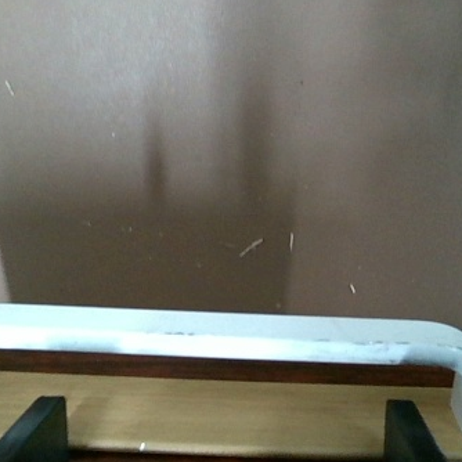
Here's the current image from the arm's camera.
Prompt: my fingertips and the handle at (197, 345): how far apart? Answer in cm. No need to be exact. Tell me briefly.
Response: From the end effector fingertips to the handle at (197, 345) it is 3 cm.

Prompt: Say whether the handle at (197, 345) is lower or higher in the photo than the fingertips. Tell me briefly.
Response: In the photo, the handle at (197, 345) appears higher than the fingertips.

